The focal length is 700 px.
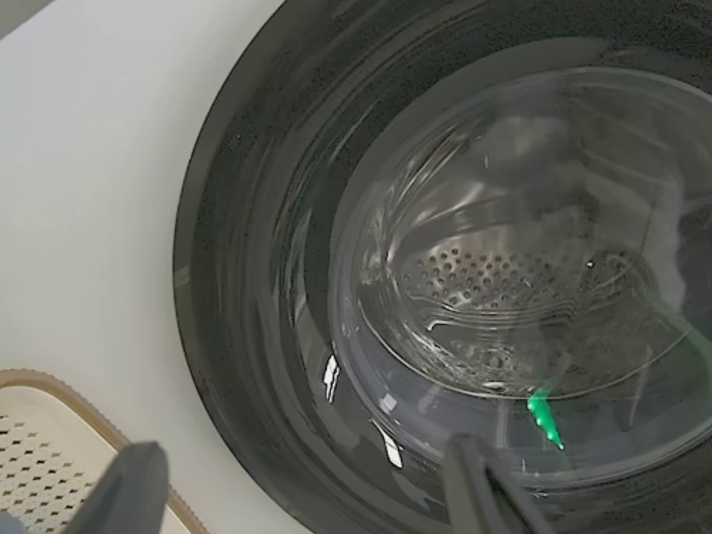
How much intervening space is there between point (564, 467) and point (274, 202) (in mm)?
296

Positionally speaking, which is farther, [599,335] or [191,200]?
[599,335]

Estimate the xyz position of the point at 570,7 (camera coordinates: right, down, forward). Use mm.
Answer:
(106, -127, 365)

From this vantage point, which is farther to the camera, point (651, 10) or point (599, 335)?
point (599, 335)

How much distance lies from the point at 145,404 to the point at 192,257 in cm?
15.8

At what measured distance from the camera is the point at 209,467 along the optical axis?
0.547 meters

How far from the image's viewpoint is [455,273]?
0.498 metres

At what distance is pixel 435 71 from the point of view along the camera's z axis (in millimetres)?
389

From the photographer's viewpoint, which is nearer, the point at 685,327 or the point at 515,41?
the point at 515,41

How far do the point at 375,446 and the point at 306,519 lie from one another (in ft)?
0.253

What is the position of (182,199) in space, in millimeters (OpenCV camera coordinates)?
(-101, -38, 410)

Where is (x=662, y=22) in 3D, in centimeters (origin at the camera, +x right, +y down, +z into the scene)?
(15.4, -12.2, 37.1)

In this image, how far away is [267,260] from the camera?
1.405 feet

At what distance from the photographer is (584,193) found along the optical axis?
0.459 meters

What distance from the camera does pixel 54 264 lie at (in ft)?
1.530

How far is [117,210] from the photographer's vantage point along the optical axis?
1.453ft

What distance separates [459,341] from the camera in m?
0.522

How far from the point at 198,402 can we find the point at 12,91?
0.243 meters

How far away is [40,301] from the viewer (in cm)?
48.3

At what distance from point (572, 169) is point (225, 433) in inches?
11.34

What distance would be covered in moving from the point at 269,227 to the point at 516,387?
23.5cm
